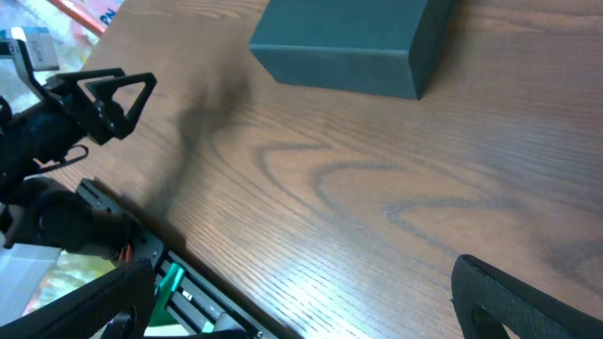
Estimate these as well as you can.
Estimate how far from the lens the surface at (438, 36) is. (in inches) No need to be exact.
13
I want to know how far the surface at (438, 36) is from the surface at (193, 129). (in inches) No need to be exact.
15
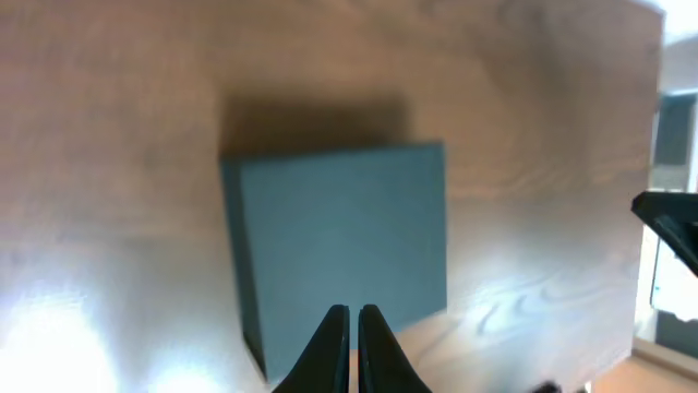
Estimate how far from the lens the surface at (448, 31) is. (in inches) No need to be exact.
18
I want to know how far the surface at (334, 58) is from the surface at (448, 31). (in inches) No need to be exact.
7
